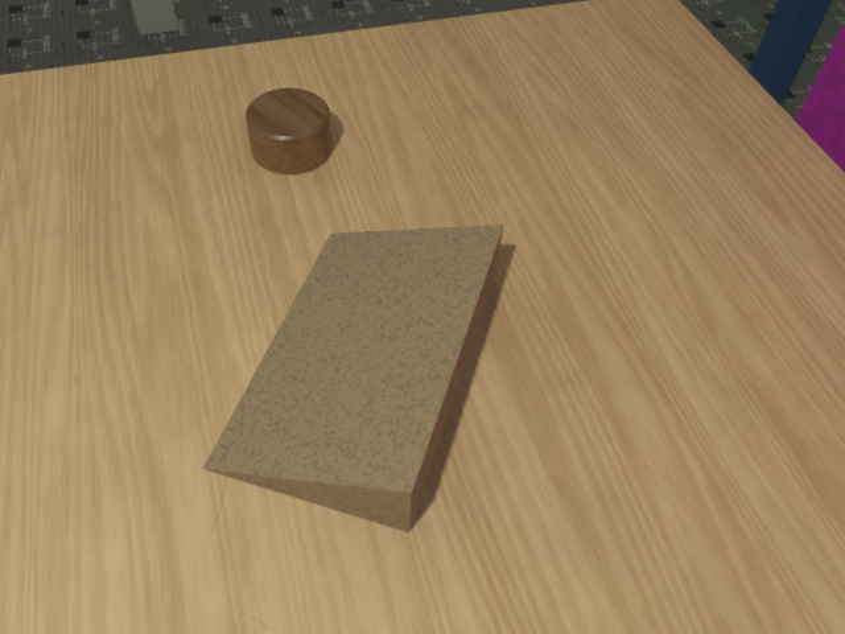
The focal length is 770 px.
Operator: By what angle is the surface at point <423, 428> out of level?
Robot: 21°
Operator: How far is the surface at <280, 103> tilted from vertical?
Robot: 90°
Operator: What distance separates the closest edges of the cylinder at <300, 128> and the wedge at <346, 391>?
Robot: 0.052 m
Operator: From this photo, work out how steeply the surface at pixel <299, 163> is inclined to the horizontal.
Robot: 90°
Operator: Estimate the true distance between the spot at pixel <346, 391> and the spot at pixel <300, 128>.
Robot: 0.175 m
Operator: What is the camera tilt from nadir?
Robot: 39°
